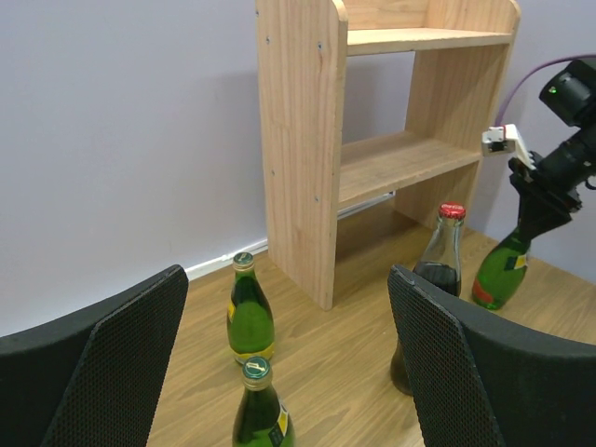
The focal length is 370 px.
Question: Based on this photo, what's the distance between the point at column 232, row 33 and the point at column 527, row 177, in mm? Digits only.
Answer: 514

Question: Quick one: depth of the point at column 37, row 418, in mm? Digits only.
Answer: 67

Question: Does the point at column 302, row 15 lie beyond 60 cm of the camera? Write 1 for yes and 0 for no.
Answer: 0

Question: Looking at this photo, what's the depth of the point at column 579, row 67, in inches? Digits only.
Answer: 17.8

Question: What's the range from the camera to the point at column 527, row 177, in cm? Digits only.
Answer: 49.2

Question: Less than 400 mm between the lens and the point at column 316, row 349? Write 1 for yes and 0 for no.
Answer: 0

